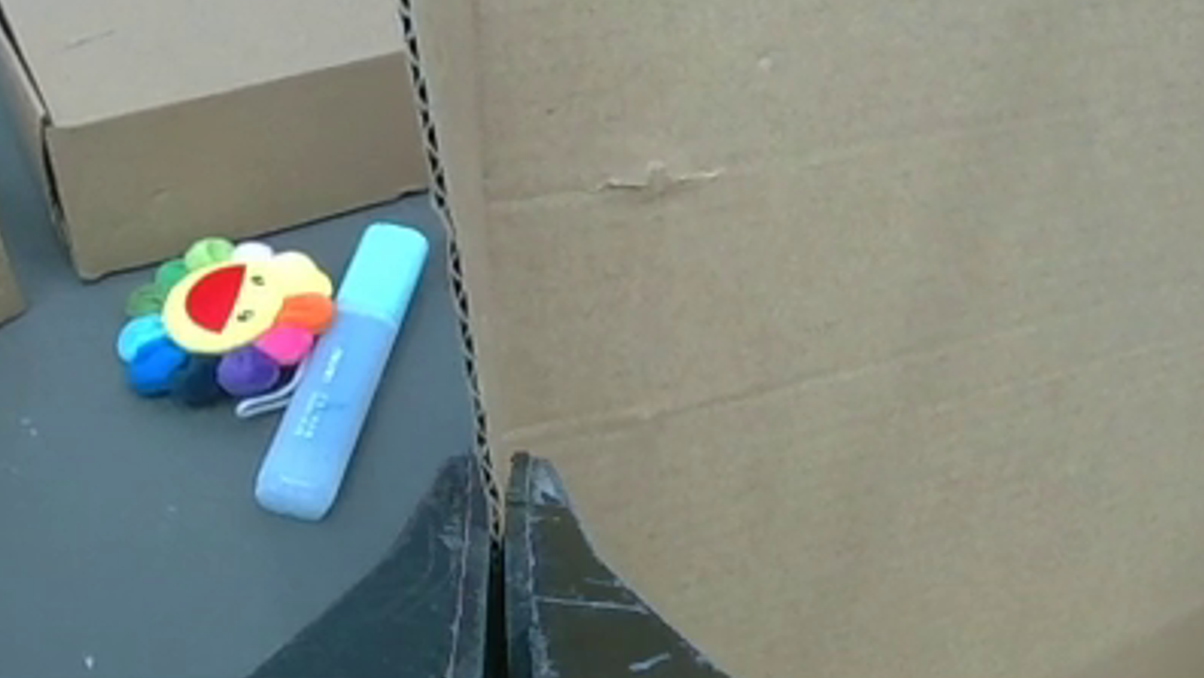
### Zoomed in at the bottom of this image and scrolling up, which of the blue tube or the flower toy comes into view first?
The blue tube.

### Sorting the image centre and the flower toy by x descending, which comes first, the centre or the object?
The centre.

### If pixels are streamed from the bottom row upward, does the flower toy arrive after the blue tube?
Yes.

